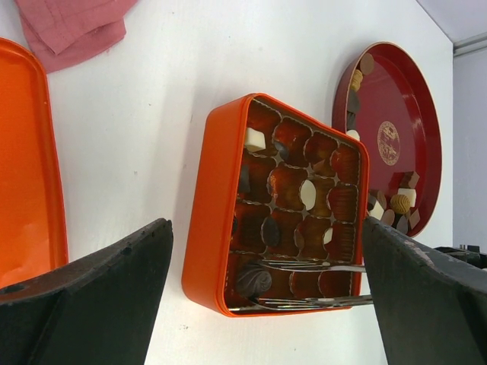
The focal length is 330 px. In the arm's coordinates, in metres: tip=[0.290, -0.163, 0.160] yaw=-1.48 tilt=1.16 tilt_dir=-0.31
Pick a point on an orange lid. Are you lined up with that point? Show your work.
Orange lid: at (3, 218)
Where the gripper would land, going straight down: (142, 224)
Gap right in the picture: about -0.087 m
Gap up in the picture: about 0.004 m
Picture right, in the arm's axes = (cos(yaw), sin(yaw)) = (cos(-1.48), sin(-1.48)) = (0.091, -0.996)
Picture up, in the arm's axes = (-sin(yaw), cos(yaw)) = (0.996, 0.091)
Move = gap right * picture right + gap up * picture up = -0.087 * (0.091, -0.996) + 0.004 * (0.996, 0.091) = (-0.004, 0.087) m
Goal = tip + move = (0.290, -0.163) + (-0.004, 0.087) = (0.286, -0.076) m
Length of the move = sqrt((-0.004)^2 + 0.087^2) = 0.087 m
Lined up (within 0.02 m)? 0.087 >= 0.02, so no
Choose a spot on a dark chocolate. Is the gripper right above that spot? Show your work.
Dark chocolate: at (254, 277)
Where the gripper would land, going straight down: (142, 224)
Gap right in the picture: about 0.080 m
Gap up in the picture: about -0.044 m
Picture right, in the arm's axes = (cos(yaw), sin(yaw)) = (cos(-1.48), sin(-1.48)) = (0.091, -0.996)
Picture up, in the arm's axes = (-sin(yaw), cos(yaw)) = (0.996, 0.091)
Move = gap right * picture right + gap up * picture up = 0.080 * (0.091, -0.996) + (-0.044) * (0.996, 0.091) = (-0.037, -0.084) m
Goal = tip + move = (0.290, -0.163) + (-0.037, -0.084) = (0.253, -0.247) m
Length of the move = sqrt((-0.037)^2 + (-0.084)^2) = 0.092 m
Lined up (within 0.02 m)? 0.092 >= 0.02, so no
